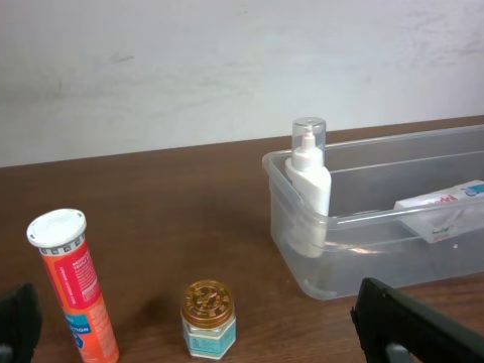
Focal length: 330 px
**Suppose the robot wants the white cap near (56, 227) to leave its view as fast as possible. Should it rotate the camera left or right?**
right

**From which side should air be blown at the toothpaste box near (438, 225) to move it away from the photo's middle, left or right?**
left

